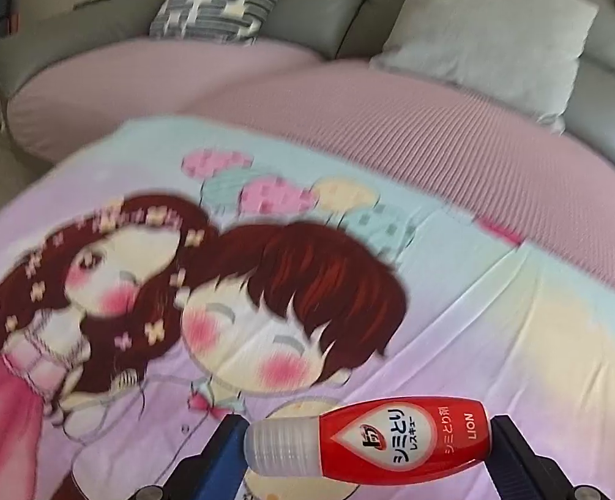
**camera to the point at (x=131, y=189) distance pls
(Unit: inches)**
12.0 in

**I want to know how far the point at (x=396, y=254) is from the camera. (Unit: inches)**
10.6 in

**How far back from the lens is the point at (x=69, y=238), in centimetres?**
25.8 cm

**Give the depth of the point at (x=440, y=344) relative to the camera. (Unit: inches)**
8.4 in

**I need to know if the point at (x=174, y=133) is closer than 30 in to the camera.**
Yes

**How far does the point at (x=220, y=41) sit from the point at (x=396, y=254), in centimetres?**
81.9 cm

